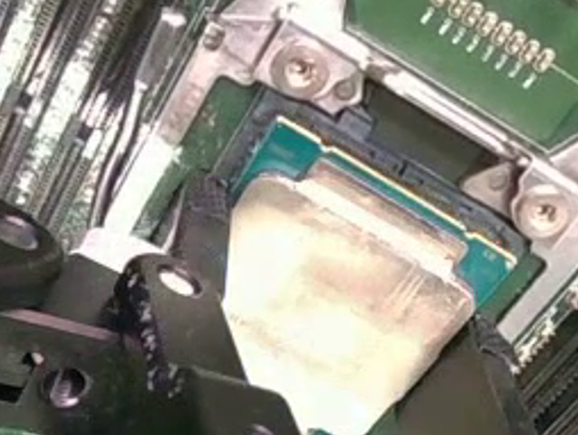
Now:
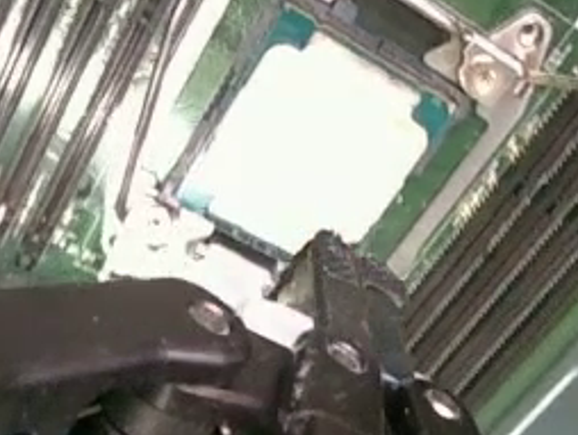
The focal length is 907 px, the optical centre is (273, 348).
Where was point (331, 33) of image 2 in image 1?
[337, 156]
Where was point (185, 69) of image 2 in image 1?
[138, 203]
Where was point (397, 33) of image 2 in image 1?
[425, 151]
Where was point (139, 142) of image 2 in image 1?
hidden
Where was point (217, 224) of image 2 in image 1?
hidden
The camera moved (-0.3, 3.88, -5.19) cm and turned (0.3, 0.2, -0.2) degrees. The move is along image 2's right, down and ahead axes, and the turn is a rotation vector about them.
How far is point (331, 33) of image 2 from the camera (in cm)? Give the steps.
In image 1: (337, 156)
Lens distortion: small
Corrected for the turn = (337, 156) rotated by (-0.3, -0.2, 0.2) degrees = (334, 161)
Shift in y = 161 - 33 = 128 px
Pixels from centre = 161 - 348 = -187 px
Depth = (focal length · move down - pixels from centre · move ahead) / shift = (907 · 3.88 - (-187) · (-5.19)) / 128 = (3519.16 - 970.53) / 128 = 2548.63 / 128 = 19.9 cm
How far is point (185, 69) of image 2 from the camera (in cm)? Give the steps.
In image 1: (138, 203)
Lens distortion: small
Corrected for the turn = (138, 203) rotated by (-0.3, -0.2, 0.2) degrees = (135, 207)
Shift in y = 207 - 69 = 138 px
Pixels from centre = 207 - 348 = -141 px
Depth = (focal length · move down - pixels from centre · move ahead) / shift = (907 · 3.88 - (-141) · (-5.19)) / 138 = (3519.16 - 731.79) / 138 = 2787.37 / 138 = 20.2 cm
